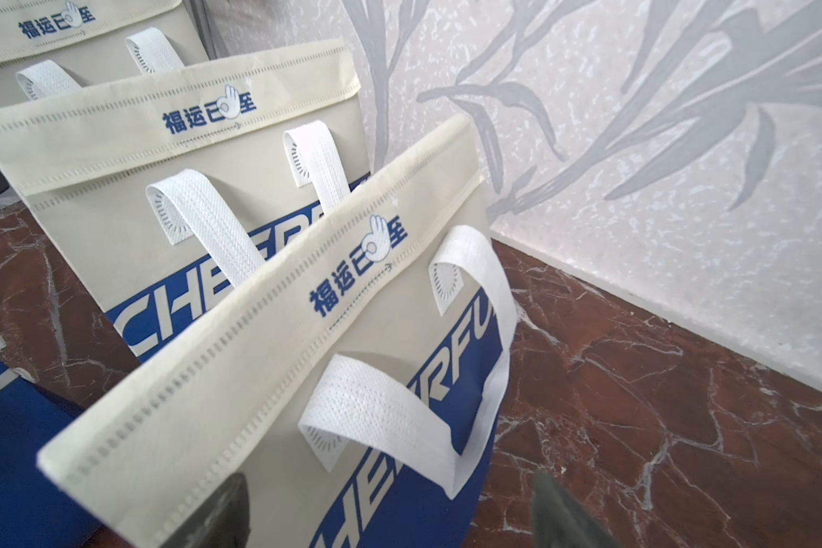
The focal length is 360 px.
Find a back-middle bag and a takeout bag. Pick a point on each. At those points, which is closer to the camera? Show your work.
Back-middle bag: at (184, 144), depth ≈ 19.8 cm
Takeout bag: at (32, 43), depth ≈ 27.3 cm
Depths: 19.8 < 27.3
Closer to the camera: back-middle bag
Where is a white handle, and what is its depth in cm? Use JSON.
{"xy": [362, 406], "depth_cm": 12.9}
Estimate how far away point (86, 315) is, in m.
0.40
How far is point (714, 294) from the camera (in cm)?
43.9
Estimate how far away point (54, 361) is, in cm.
36.8
